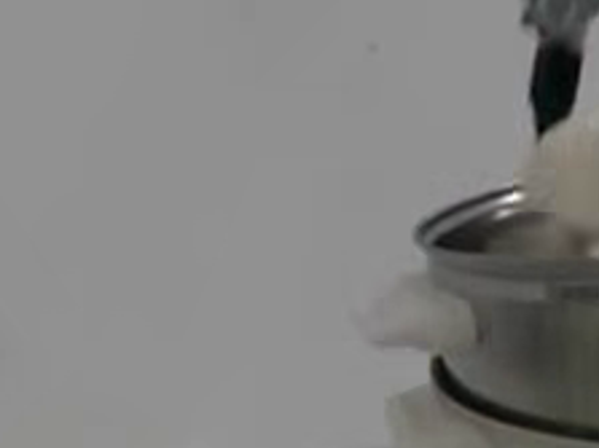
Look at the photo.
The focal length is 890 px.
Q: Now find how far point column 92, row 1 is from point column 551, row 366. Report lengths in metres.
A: It comes to 0.464 m.
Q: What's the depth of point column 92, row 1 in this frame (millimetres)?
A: I'd estimate 667 mm.
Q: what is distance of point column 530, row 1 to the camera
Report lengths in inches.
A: About 16.5 in from the camera.
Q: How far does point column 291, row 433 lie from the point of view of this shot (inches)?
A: Looks like 28.4 in.
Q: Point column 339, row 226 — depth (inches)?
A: Its depth is about 27.9 in.
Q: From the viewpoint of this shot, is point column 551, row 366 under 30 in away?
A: Yes
